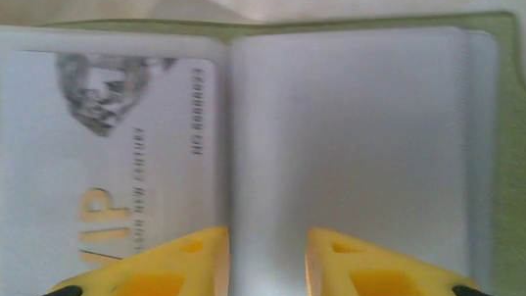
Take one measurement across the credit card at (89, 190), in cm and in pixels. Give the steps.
Physical size ≈ 5.5 cm
Edges: (1, 187), (208, 194)
Size in the image = sqrt((208 - 1)^2 + (194 - 187)^2) = 207 px
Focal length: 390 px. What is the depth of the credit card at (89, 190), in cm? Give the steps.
Depth = focal length * physical size / size in the image = 390 * 5.5 / 207 = 10.4 cm
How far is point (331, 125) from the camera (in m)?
0.111
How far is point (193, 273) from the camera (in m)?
0.068
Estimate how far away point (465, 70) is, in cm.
10.7
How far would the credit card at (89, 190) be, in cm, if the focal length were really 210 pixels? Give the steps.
Depth = focal length * physical size / size in the image = 210 * 5.5 / 207 = 5.6 cm
